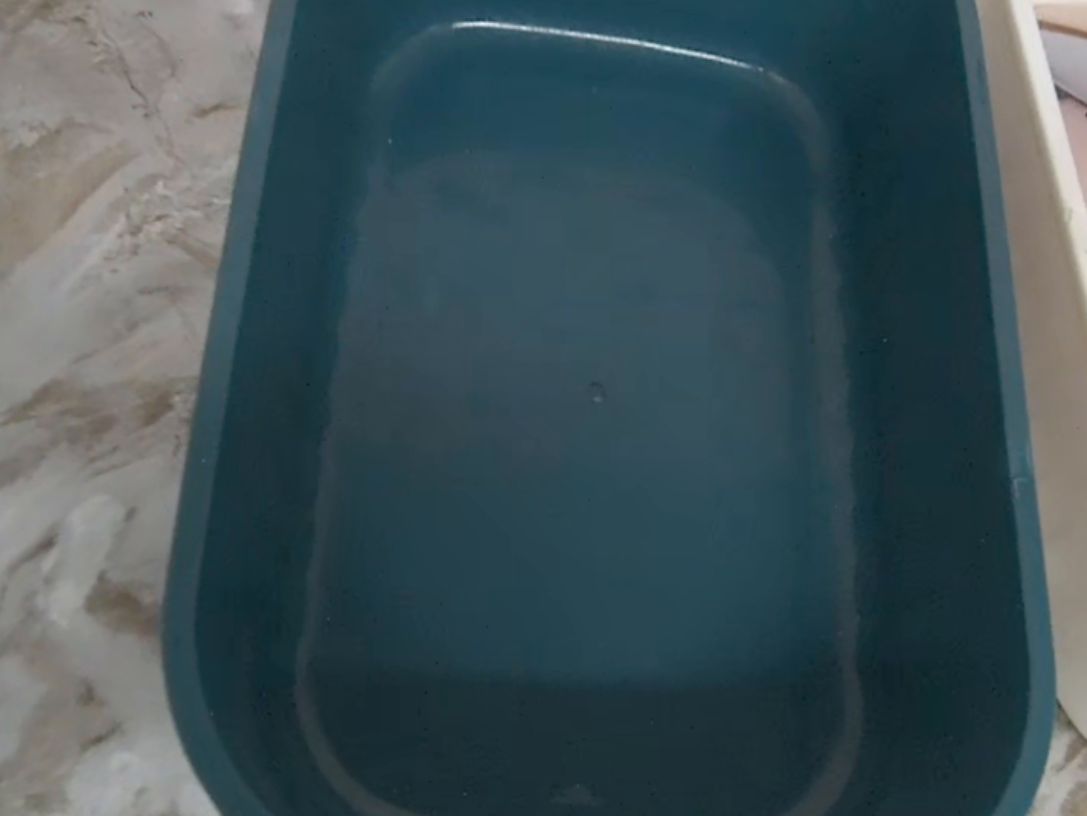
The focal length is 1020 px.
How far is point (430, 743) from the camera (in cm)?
23.1
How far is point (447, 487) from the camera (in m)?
0.251
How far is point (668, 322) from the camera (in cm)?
27.7
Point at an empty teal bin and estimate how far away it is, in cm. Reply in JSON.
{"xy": [240, 401], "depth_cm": 19.4}
